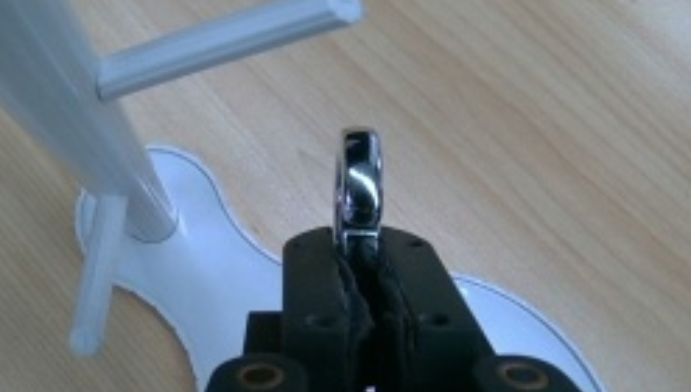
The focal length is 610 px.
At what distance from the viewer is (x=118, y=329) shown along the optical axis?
0.764 feet

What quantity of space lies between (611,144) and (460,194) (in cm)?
7.4

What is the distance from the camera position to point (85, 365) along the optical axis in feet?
0.747

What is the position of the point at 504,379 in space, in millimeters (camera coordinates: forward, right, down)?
(71, 19, 22)

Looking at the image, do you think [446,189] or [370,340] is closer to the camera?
[370,340]

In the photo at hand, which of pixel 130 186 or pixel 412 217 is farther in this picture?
pixel 412 217

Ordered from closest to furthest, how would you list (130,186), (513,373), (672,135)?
(513,373) < (130,186) < (672,135)

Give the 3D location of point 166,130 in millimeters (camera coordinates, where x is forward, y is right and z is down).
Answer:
(255, -76, -28)

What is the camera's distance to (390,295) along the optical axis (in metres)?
0.090

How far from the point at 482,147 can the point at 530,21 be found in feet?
0.215

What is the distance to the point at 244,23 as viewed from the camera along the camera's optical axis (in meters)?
0.099

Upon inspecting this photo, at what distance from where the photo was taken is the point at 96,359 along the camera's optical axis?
0.751ft

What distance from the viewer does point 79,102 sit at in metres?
0.109

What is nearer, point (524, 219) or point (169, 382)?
point (169, 382)

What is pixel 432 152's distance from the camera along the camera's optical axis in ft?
0.882

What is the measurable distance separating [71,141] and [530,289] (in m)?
0.198

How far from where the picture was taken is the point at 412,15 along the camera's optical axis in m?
0.283

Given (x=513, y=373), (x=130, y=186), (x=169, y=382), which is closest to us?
(x=513, y=373)

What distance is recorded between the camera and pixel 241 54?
0.335ft

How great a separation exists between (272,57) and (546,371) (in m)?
0.220

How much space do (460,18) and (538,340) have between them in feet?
0.478

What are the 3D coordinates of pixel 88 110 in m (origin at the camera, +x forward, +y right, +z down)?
(0.113, -0.049, -0.016)

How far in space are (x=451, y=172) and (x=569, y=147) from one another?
0.055 metres
